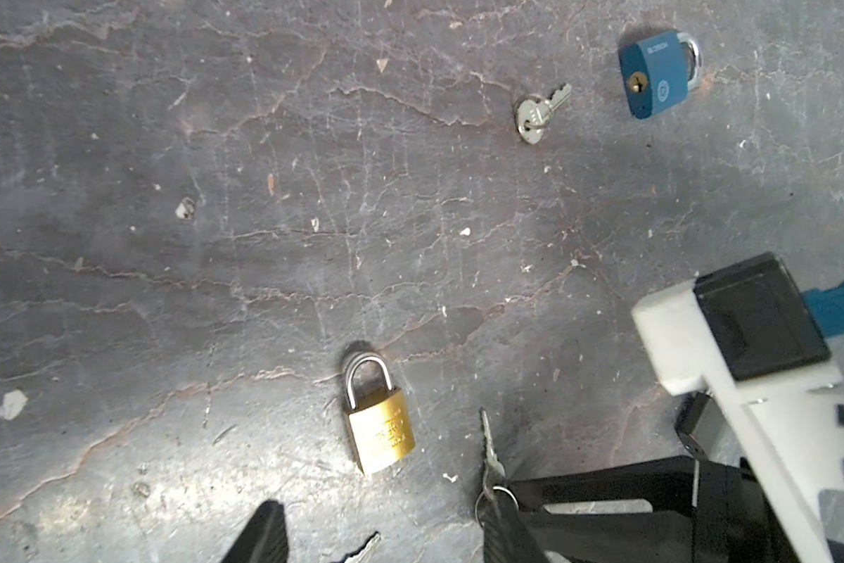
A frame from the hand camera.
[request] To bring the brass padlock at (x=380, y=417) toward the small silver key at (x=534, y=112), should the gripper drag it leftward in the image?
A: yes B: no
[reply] B
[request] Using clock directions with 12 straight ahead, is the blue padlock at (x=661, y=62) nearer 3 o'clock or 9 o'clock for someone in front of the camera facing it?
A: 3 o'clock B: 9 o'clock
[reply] B
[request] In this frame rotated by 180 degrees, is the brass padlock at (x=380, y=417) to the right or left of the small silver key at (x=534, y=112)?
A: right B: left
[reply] A
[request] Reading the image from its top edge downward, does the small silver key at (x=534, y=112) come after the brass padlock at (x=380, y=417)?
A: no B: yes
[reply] A
